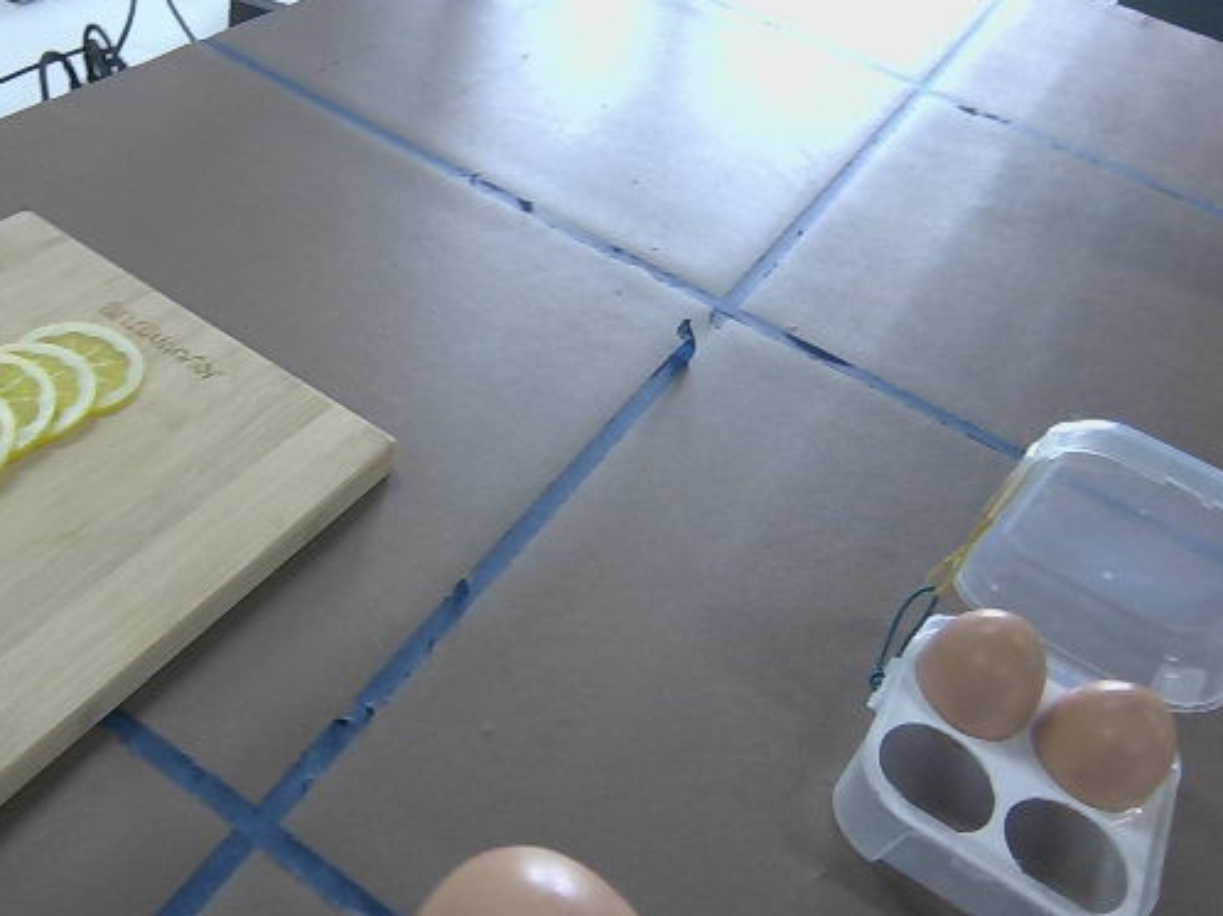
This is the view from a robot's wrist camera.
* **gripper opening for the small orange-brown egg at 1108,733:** 4.8 cm
